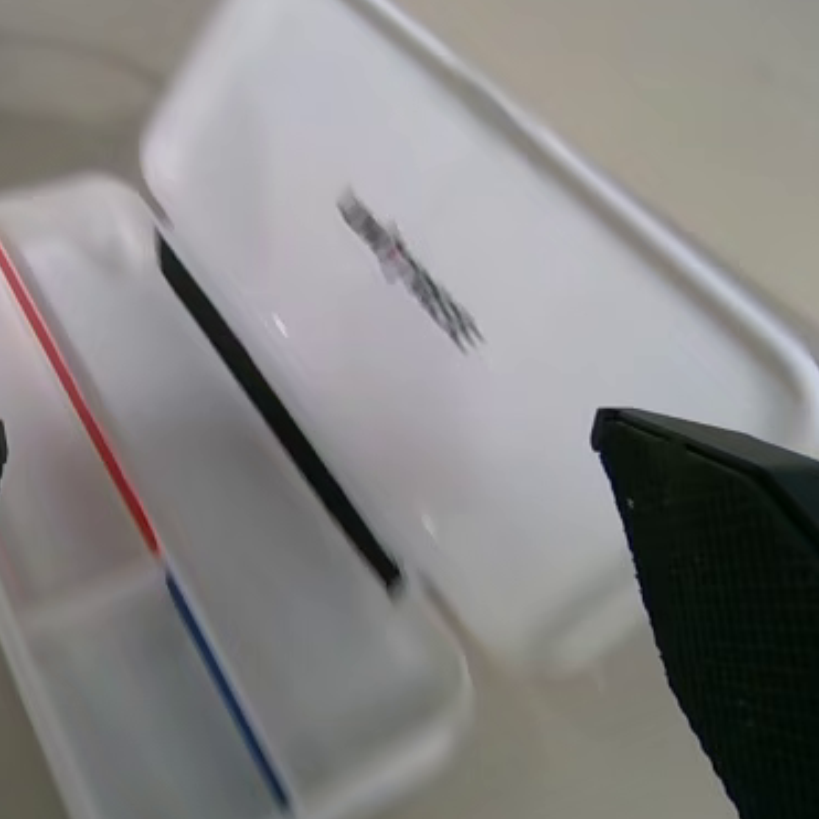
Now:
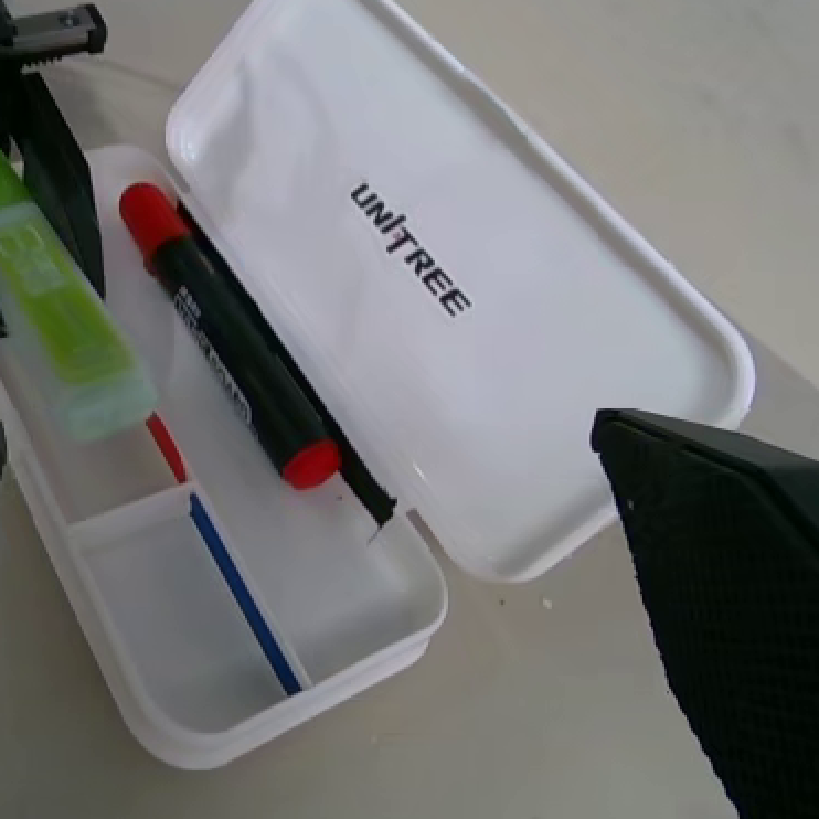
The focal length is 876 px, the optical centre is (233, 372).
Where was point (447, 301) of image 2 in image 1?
[453, 329]
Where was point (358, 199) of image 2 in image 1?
[346, 213]
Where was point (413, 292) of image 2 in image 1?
[414, 318]
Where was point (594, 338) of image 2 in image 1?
[627, 365]
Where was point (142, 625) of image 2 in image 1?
[107, 730]
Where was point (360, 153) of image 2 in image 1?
[345, 161]
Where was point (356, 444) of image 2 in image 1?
[356, 500]
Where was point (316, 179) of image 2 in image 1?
[299, 193]
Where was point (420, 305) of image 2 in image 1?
[423, 333]
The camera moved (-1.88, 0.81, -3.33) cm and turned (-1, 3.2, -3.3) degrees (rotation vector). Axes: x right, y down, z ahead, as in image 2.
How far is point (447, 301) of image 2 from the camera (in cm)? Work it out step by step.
Same point in image 1: (453, 329)
Lens distortion: small
Without the rotation = (453, 329) rotated by (1, -3.2, 3.3) degrees = (404, 325)
Parallax in x = 404 - 447 = -43 px
Pixels from centre = 404 - 233 = 171 px
Depth = (focal length * move right - pixels from centre * move ahead) / parallax = (876 * (-1.88) - 171 * (-3.33)) / (-43) = (-1646.88 - (-569.43)) / (-43) = -1077.45 / (-43) = 25.1 cm
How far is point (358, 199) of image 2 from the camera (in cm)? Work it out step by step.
Same point in image 1: (346, 213)
Lens distortion: small
Without the rotation = (346, 213) rotated by (1, -3.2, 3.3) degrees = (306, 204)
Parallax in x = 306 - 358 = -52 px
Pixels from centre = 306 - 233 = 73 px
Depth = (focal length * move right - pixels from centre * move ahead) / parallax = (876 * (-1.88) - 73 * (-3.33)) / (-52) = (-1646.88 - (-243.09)) / (-52) = -1403.79 / (-52) = 27.0 cm
